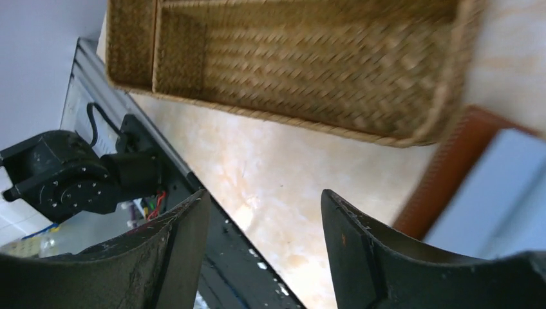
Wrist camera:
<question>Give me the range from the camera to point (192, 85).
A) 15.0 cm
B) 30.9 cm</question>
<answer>B</answer>
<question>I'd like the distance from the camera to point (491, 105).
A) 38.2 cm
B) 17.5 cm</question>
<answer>B</answer>
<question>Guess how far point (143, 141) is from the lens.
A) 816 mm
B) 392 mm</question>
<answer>B</answer>
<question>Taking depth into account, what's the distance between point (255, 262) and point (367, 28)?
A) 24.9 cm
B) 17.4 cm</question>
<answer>A</answer>
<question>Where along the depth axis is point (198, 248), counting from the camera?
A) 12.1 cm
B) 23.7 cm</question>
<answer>A</answer>
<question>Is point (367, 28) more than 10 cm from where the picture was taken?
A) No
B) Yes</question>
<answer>B</answer>
